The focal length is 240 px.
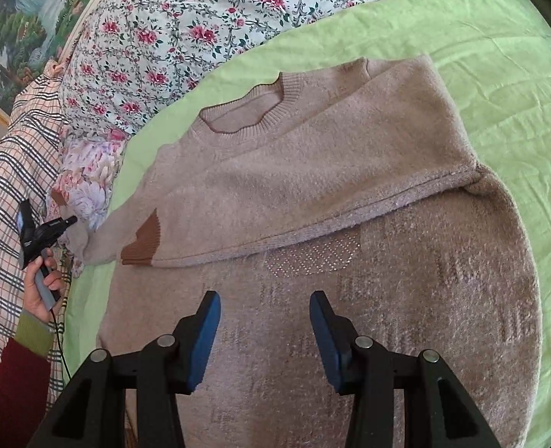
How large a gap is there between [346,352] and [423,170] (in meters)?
0.121

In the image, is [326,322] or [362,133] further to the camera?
[362,133]

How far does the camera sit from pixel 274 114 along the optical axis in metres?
0.283

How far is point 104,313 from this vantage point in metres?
0.280

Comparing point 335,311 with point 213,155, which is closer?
point 335,311

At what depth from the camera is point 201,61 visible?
382mm

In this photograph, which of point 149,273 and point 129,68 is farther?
point 129,68

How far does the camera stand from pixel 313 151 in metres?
0.221

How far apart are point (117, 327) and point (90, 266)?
0.298 metres

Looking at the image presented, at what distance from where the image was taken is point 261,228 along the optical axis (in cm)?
19.6

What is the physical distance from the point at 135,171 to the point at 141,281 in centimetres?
30.8

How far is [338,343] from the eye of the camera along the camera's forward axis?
7.6 cm

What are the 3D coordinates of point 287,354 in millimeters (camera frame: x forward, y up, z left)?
(140, -85, -9)

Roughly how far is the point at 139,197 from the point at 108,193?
10.48 inches

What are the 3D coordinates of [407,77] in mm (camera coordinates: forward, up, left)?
(172, 143, -128)

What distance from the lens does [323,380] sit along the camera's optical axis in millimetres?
117

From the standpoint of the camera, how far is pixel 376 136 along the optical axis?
0.182 m
